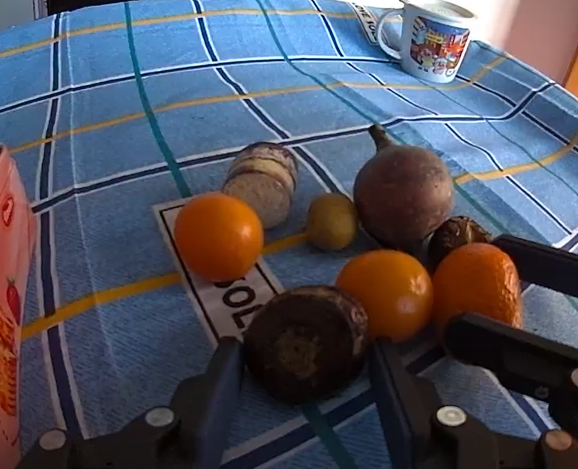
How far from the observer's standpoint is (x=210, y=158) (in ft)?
0.710

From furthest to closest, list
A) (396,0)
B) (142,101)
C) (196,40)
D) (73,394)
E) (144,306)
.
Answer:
(396,0)
(196,40)
(142,101)
(144,306)
(73,394)

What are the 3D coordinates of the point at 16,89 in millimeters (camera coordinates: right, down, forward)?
(-250, -136, 252)

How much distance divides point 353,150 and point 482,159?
112 millimetres

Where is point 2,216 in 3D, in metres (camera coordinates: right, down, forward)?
(-0.118, -0.009, 0.119)

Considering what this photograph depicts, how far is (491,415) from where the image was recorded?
117 millimetres

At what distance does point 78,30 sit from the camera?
29.0 cm

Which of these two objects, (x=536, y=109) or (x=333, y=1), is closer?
(x=536, y=109)

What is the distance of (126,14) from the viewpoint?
0.315 meters

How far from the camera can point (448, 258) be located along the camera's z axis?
0.128m

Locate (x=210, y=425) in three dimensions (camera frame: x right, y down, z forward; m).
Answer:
(-0.019, 0.044, 0.076)

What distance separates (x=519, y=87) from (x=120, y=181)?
0.446 metres

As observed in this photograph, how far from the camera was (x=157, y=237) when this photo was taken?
16.3cm

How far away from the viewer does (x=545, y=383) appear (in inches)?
3.23

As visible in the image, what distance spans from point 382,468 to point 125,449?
82 millimetres

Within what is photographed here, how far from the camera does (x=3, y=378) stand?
92 millimetres

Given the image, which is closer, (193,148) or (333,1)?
(193,148)

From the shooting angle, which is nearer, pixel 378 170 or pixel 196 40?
pixel 378 170

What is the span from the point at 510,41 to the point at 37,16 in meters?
2.445

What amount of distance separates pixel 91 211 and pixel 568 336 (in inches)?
10.01

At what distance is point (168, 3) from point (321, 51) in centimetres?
18.6

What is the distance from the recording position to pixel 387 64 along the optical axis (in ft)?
1.397

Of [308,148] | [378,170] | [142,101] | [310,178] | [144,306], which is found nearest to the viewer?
[144,306]
